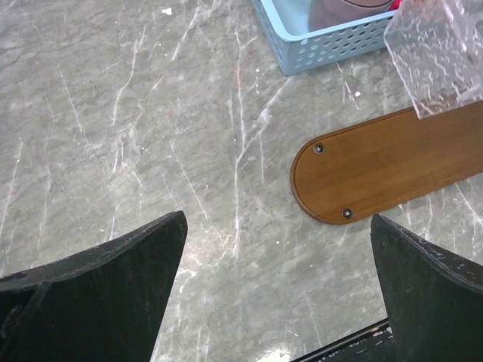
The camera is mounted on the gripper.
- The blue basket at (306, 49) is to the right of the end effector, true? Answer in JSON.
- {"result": true}
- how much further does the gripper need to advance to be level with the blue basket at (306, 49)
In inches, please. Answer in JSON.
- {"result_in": 10.0}
